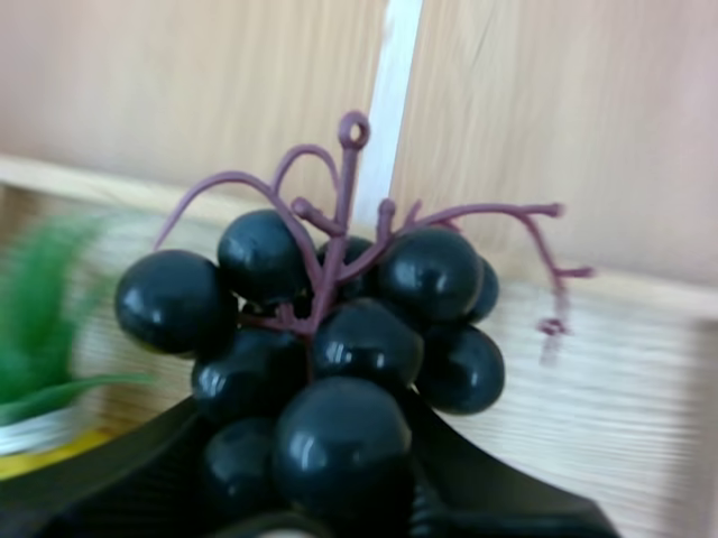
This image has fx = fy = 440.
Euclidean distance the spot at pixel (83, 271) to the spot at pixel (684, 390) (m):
0.274
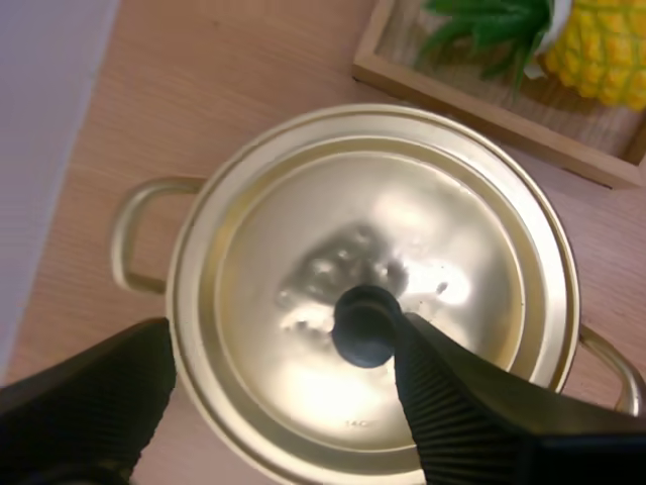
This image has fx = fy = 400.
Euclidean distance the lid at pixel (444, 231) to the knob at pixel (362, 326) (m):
0.054
